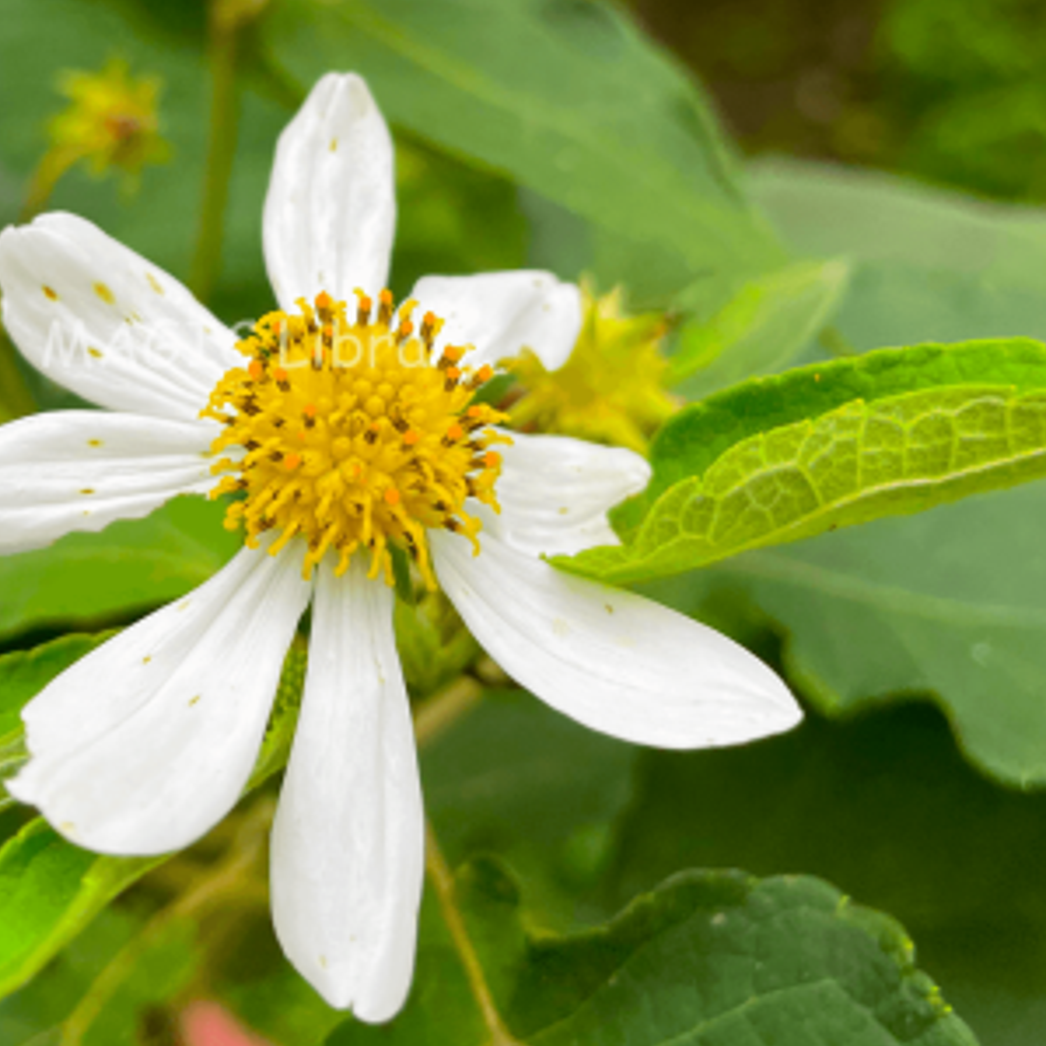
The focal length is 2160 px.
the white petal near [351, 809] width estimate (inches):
0.2
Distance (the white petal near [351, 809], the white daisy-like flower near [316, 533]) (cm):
1.4
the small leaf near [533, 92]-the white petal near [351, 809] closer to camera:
white petal
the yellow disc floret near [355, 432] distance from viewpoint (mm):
100
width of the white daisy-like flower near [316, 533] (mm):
38
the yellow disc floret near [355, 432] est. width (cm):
1.3
